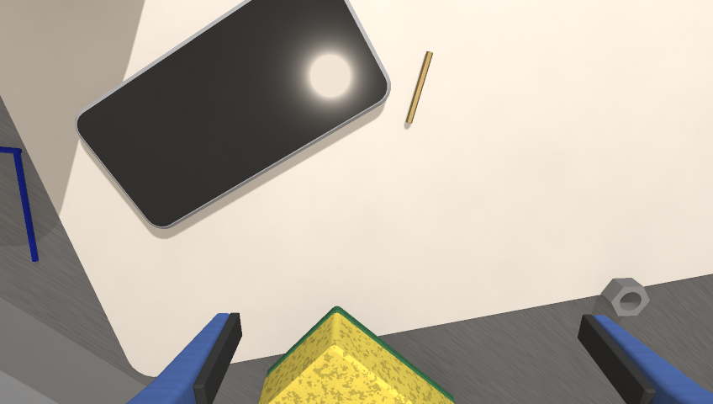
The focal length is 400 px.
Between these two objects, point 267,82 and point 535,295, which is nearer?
point 267,82

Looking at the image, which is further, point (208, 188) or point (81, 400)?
point (81, 400)

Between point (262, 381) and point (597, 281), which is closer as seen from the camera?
point (597, 281)

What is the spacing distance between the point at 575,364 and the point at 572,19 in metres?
0.206

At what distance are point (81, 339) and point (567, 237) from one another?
0.299 m

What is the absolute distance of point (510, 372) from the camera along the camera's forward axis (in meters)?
0.259

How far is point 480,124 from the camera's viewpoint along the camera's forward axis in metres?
0.207

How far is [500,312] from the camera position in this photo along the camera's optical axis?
0.243m

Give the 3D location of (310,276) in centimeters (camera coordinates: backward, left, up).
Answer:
(-23.4, 2.7, -4.4)

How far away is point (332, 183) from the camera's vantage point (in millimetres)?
217

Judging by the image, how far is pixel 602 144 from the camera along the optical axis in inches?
8.30

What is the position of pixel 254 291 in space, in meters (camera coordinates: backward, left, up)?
(-0.237, 0.061, -0.053)

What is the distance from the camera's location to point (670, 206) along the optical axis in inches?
8.75

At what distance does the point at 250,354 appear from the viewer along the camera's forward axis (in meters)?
0.251

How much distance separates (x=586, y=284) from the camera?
237 millimetres

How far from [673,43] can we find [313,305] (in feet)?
0.765

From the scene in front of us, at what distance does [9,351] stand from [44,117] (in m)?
1.203
